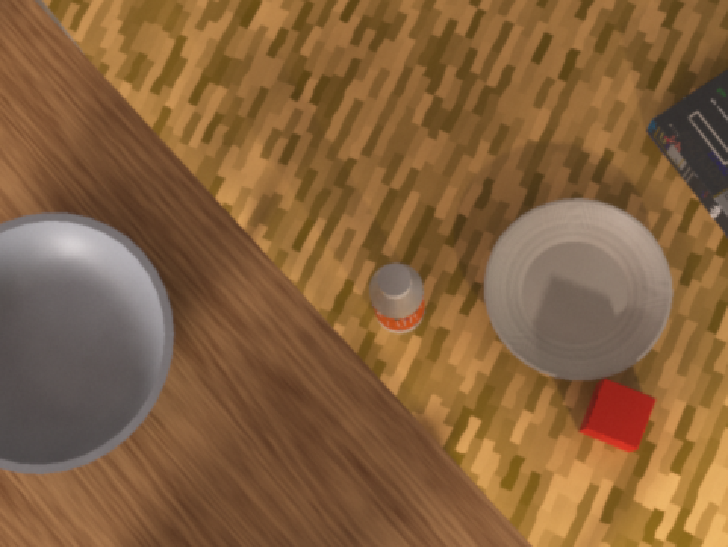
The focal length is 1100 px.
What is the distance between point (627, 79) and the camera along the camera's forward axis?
1156mm

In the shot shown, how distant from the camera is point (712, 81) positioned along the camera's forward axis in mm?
1110

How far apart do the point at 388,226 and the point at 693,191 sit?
311 millimetres

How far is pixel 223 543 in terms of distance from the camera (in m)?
0.36

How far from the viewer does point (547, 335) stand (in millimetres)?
1100

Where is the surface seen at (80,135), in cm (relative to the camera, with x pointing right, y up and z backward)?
(-10.1, 4.9, -39.2)

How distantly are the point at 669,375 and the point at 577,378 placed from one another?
9.6cm

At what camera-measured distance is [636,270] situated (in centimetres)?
110.3

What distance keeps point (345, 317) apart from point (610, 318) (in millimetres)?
266

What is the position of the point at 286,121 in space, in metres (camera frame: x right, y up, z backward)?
(-0.082, 0.161, -1.171)

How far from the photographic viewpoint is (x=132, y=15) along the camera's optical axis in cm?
120.9

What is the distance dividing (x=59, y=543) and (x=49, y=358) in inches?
2.44

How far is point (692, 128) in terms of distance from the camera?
3.613ft

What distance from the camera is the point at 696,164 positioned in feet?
3.59
